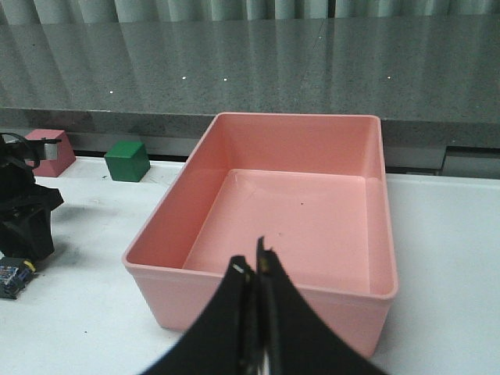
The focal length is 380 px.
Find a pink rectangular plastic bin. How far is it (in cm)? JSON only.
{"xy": [298, 180], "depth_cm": 59.8}
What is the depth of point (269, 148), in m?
0.599
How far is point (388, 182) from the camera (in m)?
0.581
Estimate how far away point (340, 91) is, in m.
0.644
